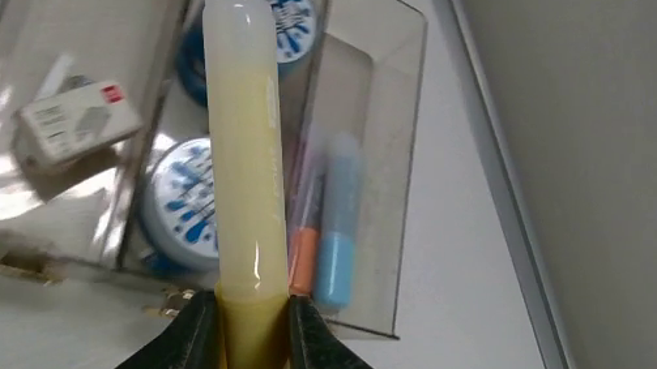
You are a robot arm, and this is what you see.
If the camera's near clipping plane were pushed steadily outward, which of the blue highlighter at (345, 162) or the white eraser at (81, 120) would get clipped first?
the white eraser
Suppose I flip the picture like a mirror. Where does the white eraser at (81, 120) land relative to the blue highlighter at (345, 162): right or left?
right
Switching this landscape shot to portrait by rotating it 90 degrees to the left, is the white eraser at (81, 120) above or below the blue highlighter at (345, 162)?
below
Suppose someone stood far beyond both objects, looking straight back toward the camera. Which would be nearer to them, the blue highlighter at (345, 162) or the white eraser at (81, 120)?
the blue highlighter
